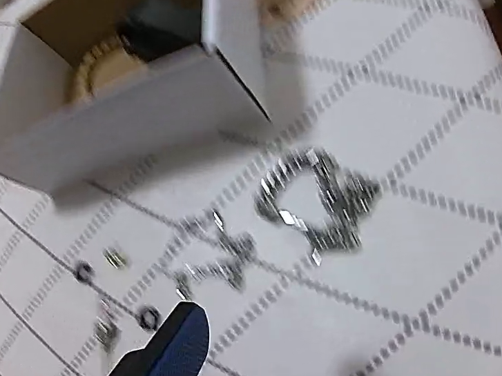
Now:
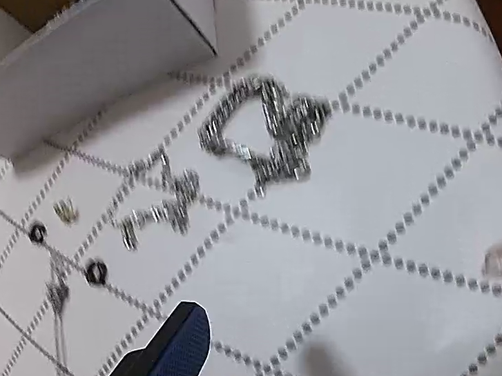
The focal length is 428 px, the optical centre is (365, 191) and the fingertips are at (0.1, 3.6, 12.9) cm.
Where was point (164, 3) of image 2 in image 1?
[228, 78]
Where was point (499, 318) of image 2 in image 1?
out of view
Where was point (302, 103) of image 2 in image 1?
[353, 180]
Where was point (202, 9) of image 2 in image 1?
[257, 75]
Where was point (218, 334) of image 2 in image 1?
out of view
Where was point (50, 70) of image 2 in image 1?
[106, 124]
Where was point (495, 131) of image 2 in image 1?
out of view
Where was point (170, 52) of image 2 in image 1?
[225, 115]
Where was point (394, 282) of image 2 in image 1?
[432, 346]
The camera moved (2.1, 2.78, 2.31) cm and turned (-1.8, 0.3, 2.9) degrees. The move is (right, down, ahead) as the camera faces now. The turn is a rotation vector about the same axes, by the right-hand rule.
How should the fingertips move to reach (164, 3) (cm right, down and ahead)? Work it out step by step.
In image 1: (228, 78)
Lens distortion: too large to triangulate
Depth by eye: about 16.1 cm
Right of the camera: about -8.9 cm
Down from the camera: about -8.3 cm
Offset = (right, down, depth) - fingertips = (-8.9, -8.3, 16.1) - (0.1, 3.6, 12.9) = (-9.0, -11.9, 3.2) cm
Between the fingers? no
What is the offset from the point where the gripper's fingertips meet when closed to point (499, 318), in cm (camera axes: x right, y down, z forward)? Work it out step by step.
In image 1: out of view, so can't triangulate
Depth by eye: about 14.9 cm
Right of the camera: about 5.0 cm
Down from the camera: about 4.7 cm
Offset = (right, down, depth) - fingertips = (5.0, 4.7, 14.9) - (0.1, 3.6, 12.9) = (4.9, 1.1, 2.0) cm
Between the fingers? no
